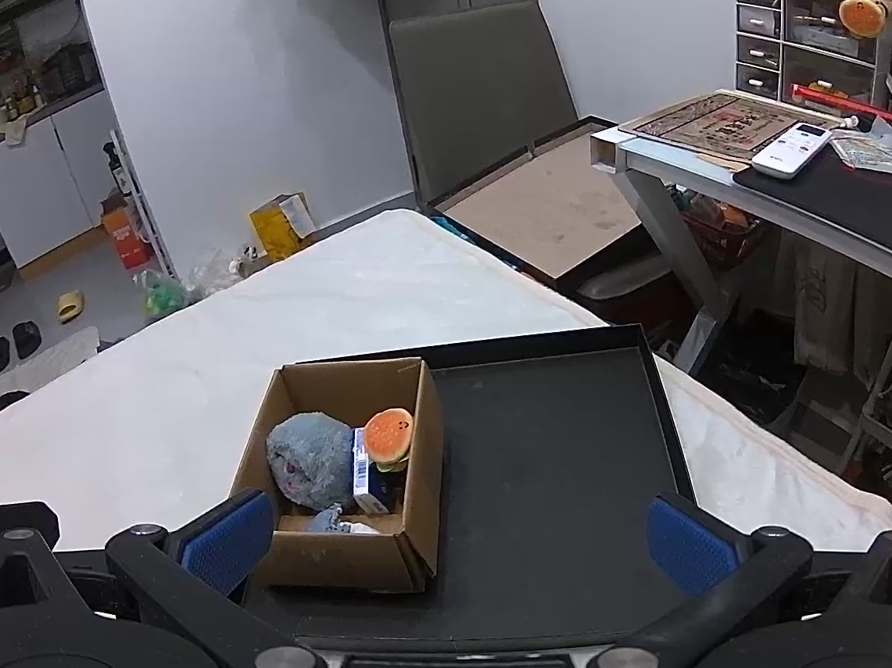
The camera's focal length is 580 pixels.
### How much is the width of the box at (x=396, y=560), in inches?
roughly 7.1 inches

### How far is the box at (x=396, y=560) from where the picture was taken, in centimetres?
roughly 42.0 centimetres

